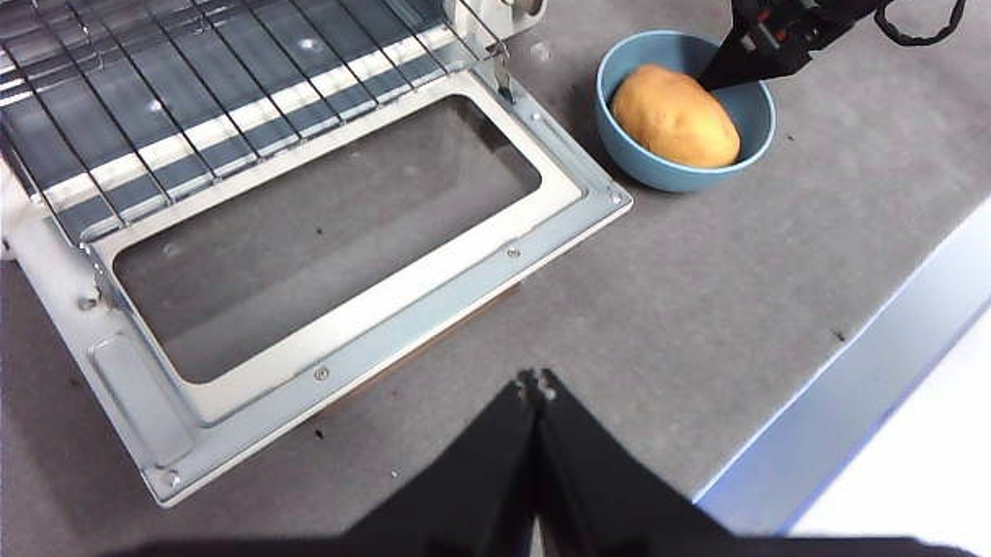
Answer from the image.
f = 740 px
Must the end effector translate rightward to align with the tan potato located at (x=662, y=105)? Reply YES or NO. YES
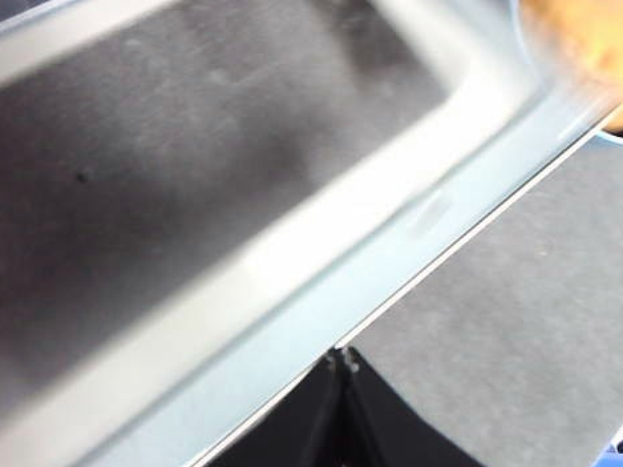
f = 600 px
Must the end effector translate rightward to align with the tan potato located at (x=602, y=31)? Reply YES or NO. YES
